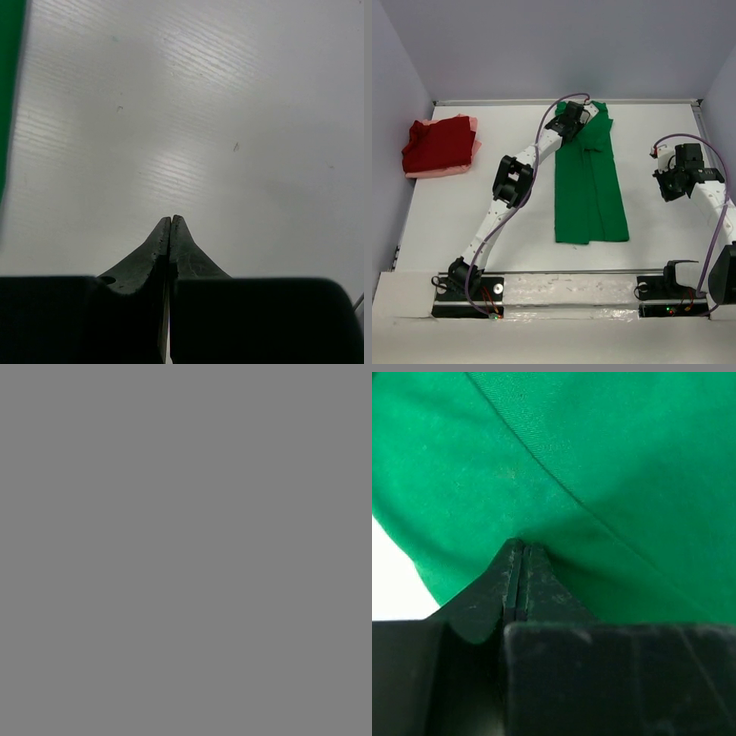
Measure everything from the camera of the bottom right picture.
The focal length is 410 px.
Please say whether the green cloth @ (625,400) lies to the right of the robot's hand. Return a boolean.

True

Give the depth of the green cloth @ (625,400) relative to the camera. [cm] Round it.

13 centimeters.

